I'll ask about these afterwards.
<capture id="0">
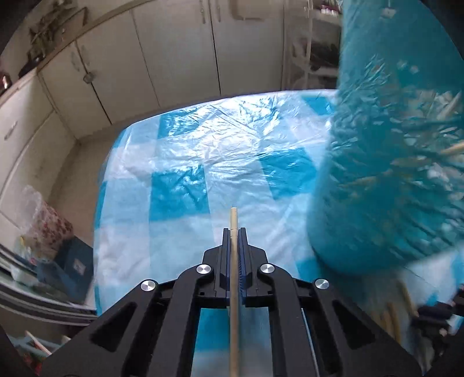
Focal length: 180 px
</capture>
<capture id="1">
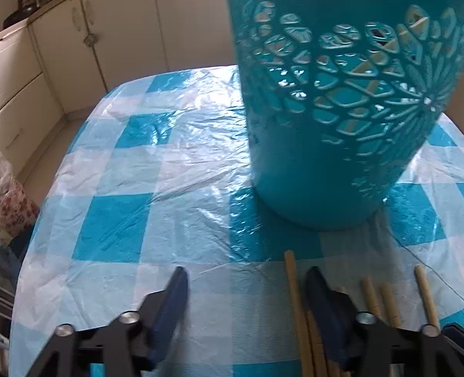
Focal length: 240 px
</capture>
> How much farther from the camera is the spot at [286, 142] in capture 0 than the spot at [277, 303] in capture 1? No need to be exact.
4in
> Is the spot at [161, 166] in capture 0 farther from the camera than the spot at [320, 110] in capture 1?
yes
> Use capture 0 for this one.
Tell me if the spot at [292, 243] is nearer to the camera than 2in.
no
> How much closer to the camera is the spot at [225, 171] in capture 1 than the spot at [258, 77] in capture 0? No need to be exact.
27in
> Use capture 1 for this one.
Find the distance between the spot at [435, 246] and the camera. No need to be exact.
~5in
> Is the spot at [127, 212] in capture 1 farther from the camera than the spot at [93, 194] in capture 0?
no
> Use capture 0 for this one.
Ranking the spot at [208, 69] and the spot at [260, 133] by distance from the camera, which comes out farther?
the spot at [208, 69]
